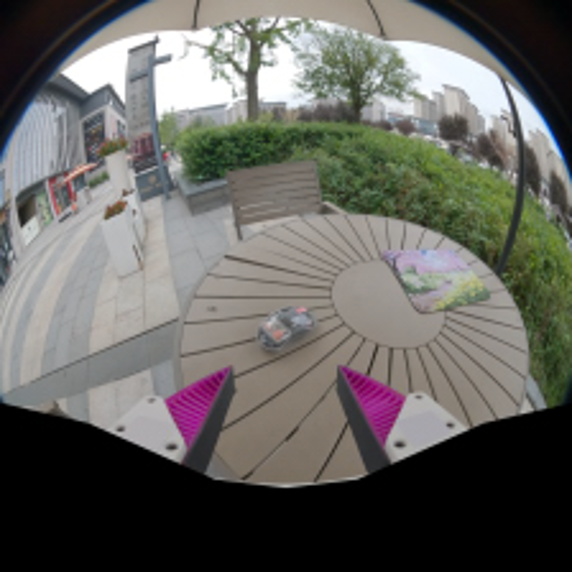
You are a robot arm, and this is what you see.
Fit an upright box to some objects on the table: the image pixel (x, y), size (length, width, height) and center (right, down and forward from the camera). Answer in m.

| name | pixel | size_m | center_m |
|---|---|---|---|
| clear plastic container | [282, 328] | [0.091, 0.052, 0.029] | [-0.002, 0.069, 0.358] |

